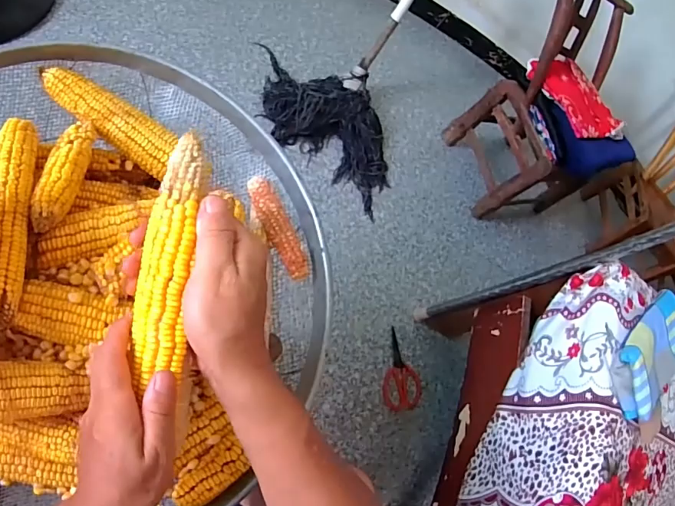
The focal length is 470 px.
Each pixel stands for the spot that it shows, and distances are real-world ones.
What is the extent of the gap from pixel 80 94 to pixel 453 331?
38.20 inches

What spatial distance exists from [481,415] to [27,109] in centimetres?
106.9

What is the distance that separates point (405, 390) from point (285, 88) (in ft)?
2.419

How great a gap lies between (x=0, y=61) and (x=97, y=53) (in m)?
0.107

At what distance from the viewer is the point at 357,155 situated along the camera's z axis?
3.697 ft

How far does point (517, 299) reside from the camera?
859mm

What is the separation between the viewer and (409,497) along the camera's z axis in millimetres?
959

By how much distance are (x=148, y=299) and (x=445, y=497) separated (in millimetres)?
710

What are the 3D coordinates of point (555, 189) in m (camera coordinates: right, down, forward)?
(0.709, -0.201, 1.382)

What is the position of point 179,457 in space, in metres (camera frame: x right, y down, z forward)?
(-0.133, 0.185, 0.378)

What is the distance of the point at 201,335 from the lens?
0.951ft

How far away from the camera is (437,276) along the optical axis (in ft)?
3.791

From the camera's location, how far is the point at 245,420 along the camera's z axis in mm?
303

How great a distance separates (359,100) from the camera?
3.740 feet

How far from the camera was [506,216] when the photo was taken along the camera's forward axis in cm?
138.3

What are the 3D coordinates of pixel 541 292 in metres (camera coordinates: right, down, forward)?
(0.397, 0.063, 0.838)

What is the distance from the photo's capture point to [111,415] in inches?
10.45
